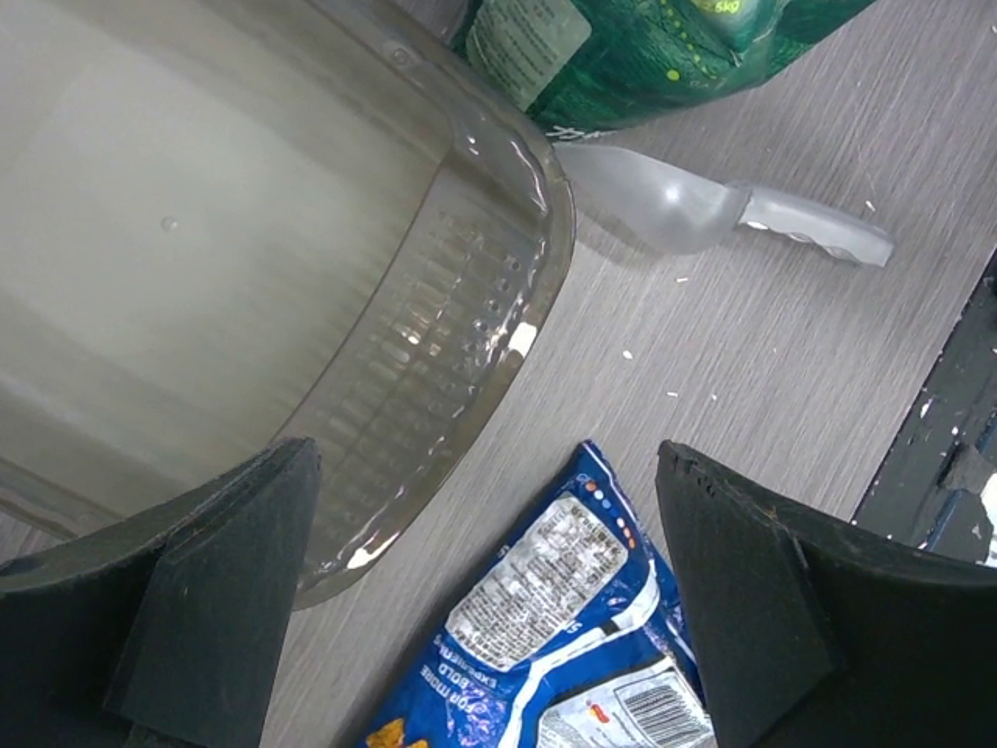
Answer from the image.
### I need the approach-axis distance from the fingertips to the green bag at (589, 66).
About 19.3 centimeters.

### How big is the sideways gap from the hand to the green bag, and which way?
Right by 4.4 centimeters.

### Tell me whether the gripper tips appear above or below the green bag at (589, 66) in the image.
Below.

